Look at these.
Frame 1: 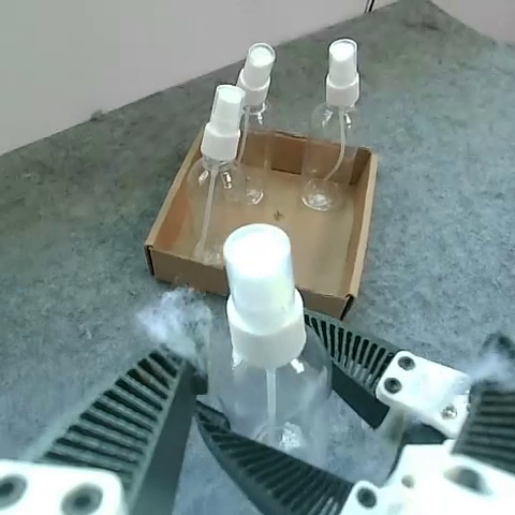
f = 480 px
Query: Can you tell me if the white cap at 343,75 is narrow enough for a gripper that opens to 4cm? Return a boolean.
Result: True
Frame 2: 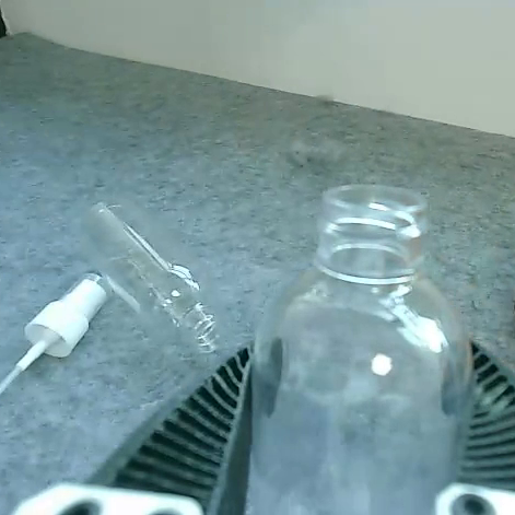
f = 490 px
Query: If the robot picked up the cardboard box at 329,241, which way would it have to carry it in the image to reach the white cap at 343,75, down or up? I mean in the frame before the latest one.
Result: Up.
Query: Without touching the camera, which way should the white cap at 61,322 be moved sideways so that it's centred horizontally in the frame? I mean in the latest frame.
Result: Right.
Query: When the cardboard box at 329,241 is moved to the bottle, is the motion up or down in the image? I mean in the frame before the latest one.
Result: Up.
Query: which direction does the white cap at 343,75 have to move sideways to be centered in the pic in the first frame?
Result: Left.
